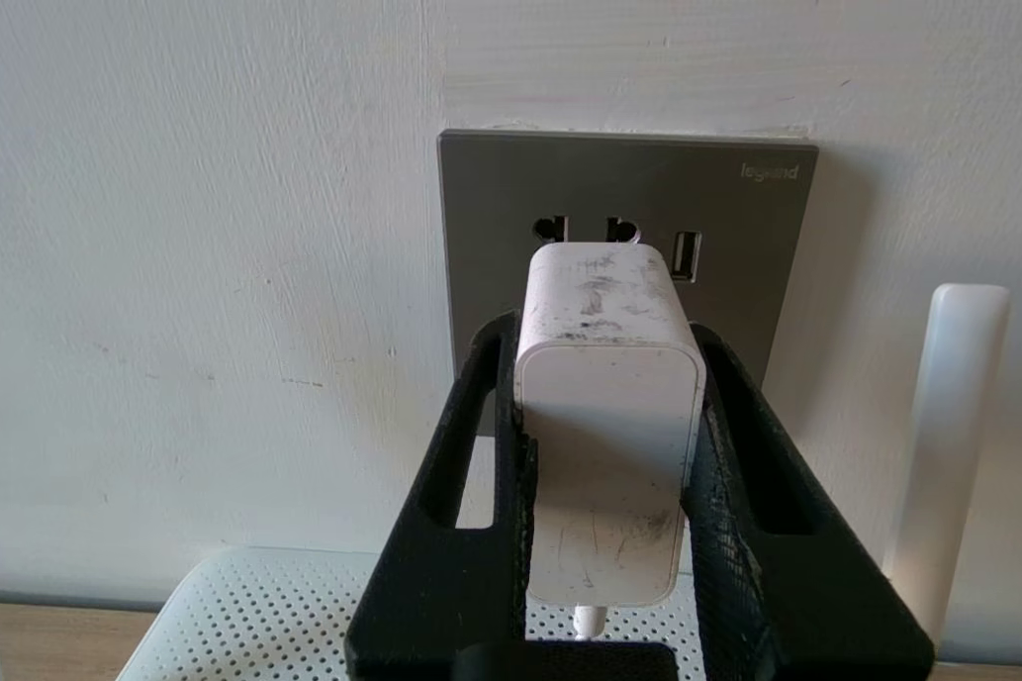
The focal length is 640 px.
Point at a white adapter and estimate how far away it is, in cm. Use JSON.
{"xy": [609, 364], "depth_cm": 9.6}
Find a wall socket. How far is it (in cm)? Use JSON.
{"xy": [697, 196], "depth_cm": 15.6}
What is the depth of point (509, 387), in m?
0.10
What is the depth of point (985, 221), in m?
0.16
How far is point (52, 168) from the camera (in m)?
0.17
